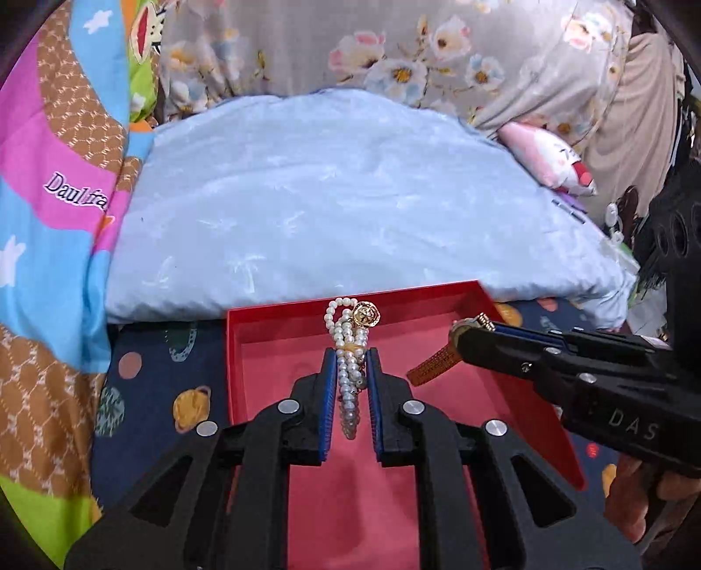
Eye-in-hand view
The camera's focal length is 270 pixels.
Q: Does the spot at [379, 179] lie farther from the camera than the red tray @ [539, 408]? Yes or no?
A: yes
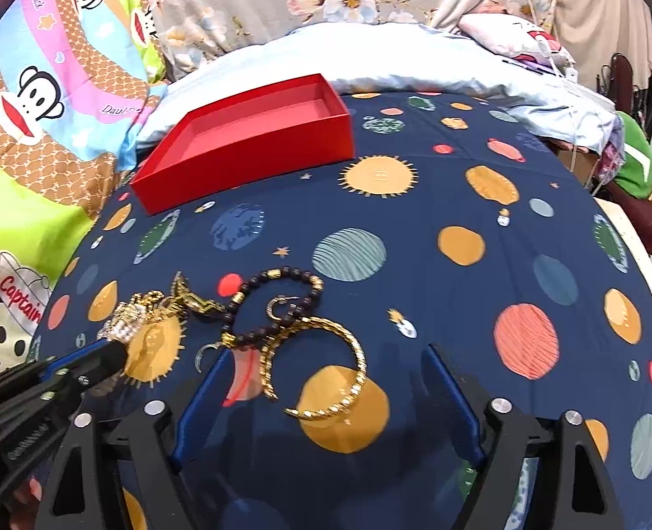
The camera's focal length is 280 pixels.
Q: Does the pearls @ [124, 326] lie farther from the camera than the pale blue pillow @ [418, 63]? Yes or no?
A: no
